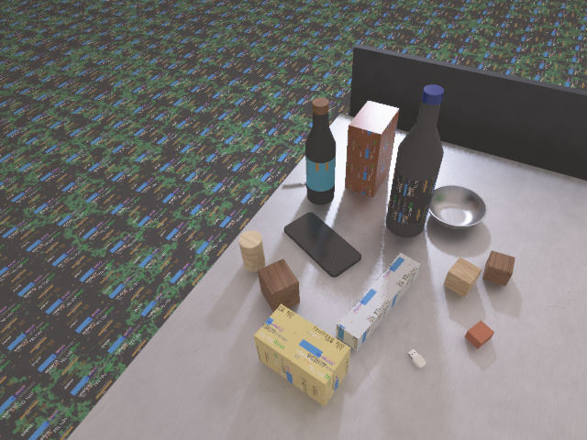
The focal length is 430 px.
[request] Can you tell me which is farther away, the block at (462, 277) or the surface at (185, 69)?
[reply] The surface at (185, 69), it's more distant.
[request] Depth comparison between the surface at (271, 368) and the bowl at (457, 206): which is farther?
[reply] The more distant is the bowl at (457, 206).
[request] Report the depth value at the surface at (178, 406).
[reply] The surface at (178, 406) sits about 64.6 cm away.
[request] how far away is the block at (462, 277) from the bowl at (457, 206)
[reply] It comes to 21.0 cm.
[request] More than 40 cm between the camera and the surface at (559, 373)?
[reply] Yes.
[request] How much more distant from the viewpoint is the surface at (293, 60) than the surface at (293, 371)?
[reply] About 212.7 cm.
